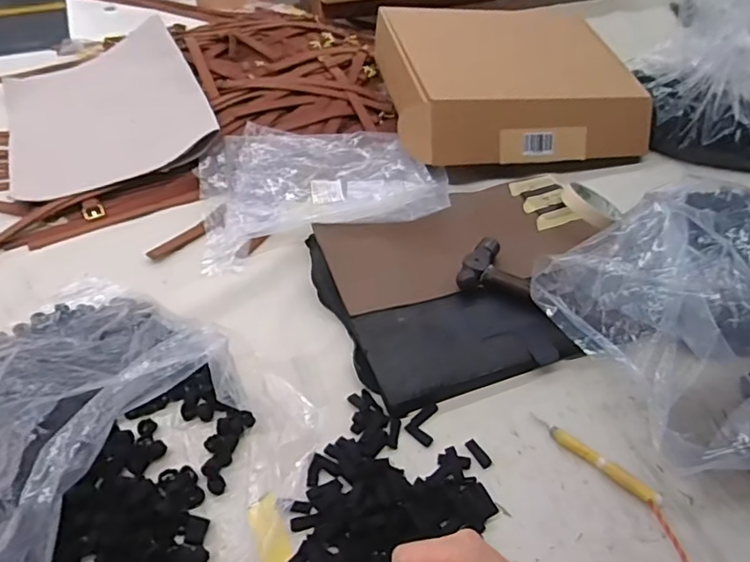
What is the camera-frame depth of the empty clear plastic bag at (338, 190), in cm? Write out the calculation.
Edge pixels: (205, 248), (448, 178)
Real size across the view ≈ 32.5 cm
Size in pixels = √((448 − 205)² + (248 − 178)²) = 253 px
Focal length ≈ 550 px
Distance from the camera = focal length × real size ÷ size in pixels = 550 × 32.5 ÷ 253 = 70.7 cm
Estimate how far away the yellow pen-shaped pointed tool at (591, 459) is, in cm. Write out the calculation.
Edge pixels: (535, 417), (660, 501)
Real size across the view ≈ 13.5 cm
Size in pixels = √((660 − 535)² + (501 − 417)²) = 151 px
Distance from the camera = focal length × real size ÷ size in pixels = 550 × 13.5 ÷ 151 = 49.2 cm
